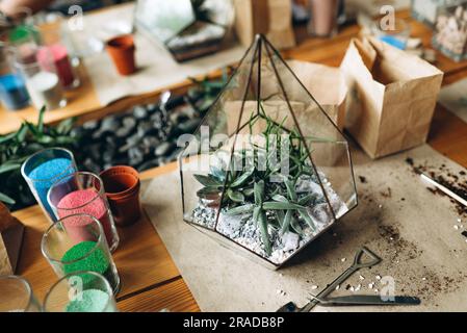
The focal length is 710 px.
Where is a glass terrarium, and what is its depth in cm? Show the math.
Position in the image: (266, 162)
Edge pixels: (262, 35), (270, 266)
Span in the image = √((270 - 262)² + (266 - 35)²) = 231 px
Real span ≈ 23.0 cm
Depth = focal length × real span / span in the image = 710 × 23.0 / 231 = 70.7 cm
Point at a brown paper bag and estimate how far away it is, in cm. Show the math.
Position in the image: (388, 97)
Edge pixels: (374, 39), (400, 150)
Span in the image = √((400 - 374)² + (150 - 39)²) = 114 px
Real span ≈ 12.8 cm
Depth = focal length × real span / span in the image = 710 × 12.8 / 114 = 79.7 cm
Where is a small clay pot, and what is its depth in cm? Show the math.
Position in the image: (123, 194)
Edge pixels: (117, 165), (128, 225)
Span in the image = √((128 - 117)² + (225 - 165)²) = 61 px
Real span ≈ 6.4 cm
Depth = focal length × real span / span in the image = 710 × 6.4 / 61 = 74.5 cm
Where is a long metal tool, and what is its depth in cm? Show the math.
Position in the image: (367, 300)
Edge pixels: (314, 299), (419, 300)
Span in the image = √((419 - 314)² + (300 - 299)²) = 105 px
Real span ≈ 9.7 cm
Depth = focal length × real span / span in the image = 710 × 9.7 / 105 = 65.6 cm
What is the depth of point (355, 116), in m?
0.817
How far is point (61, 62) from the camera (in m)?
1.002
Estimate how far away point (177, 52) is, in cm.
105.2
